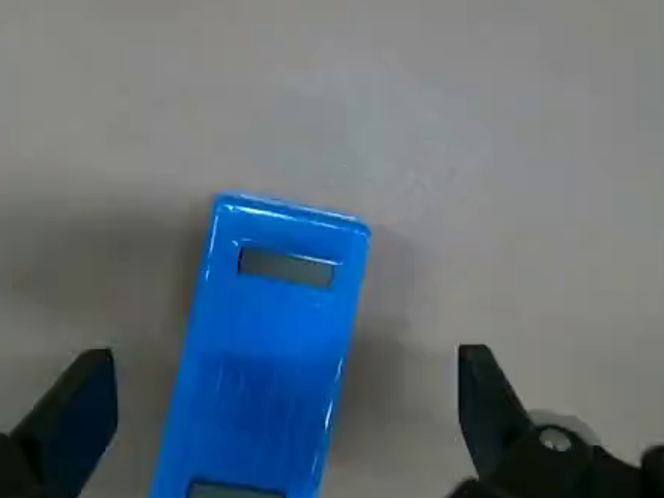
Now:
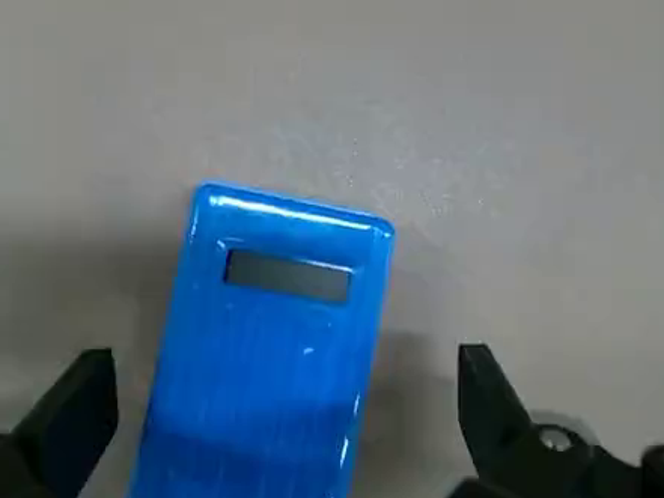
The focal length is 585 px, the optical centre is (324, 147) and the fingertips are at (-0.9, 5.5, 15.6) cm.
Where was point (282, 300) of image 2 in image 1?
[281, 286]
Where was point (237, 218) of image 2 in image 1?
[249, 222]
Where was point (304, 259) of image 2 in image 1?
[300, 255]
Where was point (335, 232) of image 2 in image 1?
[324, 233]
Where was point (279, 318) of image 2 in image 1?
[280, 300]
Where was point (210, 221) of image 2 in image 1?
[226, 226]
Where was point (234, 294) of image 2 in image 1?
[245, 282]
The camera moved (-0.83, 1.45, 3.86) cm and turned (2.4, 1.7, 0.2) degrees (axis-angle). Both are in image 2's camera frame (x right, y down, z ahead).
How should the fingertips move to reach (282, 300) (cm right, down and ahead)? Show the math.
Match in image 1: (281, 286)
Lens distortion: small
With the camera's turn undone = (281, 286) rotated by (-2.4, -1.7, -0.2) degrees = (263, 313)
Shift in x = 263 - 282 = -19 px
Pixels from centre = 263 - 324 = -61 px
Depth = (focal length * move right - pixels from centre * move ahead) / shift = (585 * (-0.83) - (-61) * 3.86) / (-19) = (-485.55 - (-235.46)) / (-19) = -250.09 / (-19) = 13.2 cm
Right of the camera = (x - centre x) * depth / focal length = (282 - 324) * 13.2 / 585 = -0.9 cm
Down from the camera = (y - centre y) * depth / focal length = (300 - 147) * 13.2 / 585 = 3.5 cm
From the fingertips = (right, down, depth) - fingertips = (-0.9, 3.5, 13.2) - (-0.9, 5.5, 15.6) = (0.0, -2.0, -2.4) cm
Between the fingers? no
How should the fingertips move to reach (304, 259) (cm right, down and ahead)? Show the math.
Match in image 1: (300, 255)
Lens distortion: small
With the camera's turn undone = (300, 255) rotated by (-2.4, -1.7, -0.2) degrees = (283, 281)
Shift in y = 281 - 259 = 22 px
Pixels from centre = 281 - 147 = 134 px
Depth = (focal length * move down - pixels from centre * move ahead) / shift = (585 * 1.45 - 134 * 3.86) / 22 = (848.25 - 517.24) / 22 = 331.01 / 22 = 15.0 cm
Right of the camera = (x - centre x) * depth / focal length = (304 - 324) * 15.0 / 585 = -0.5 cm
Down from the camera = (y - centre y) * depth / focal length = (259 - 147) * 15.0 / 585 = 2.9 cm
From the fingertips = (right, down, depth) - fingertips = (-0.5, 2.9, 15.0) - (-0.9, 5.5, 15.6) = (0.4, -2.6, -0.6) cm
Between the fingers? no
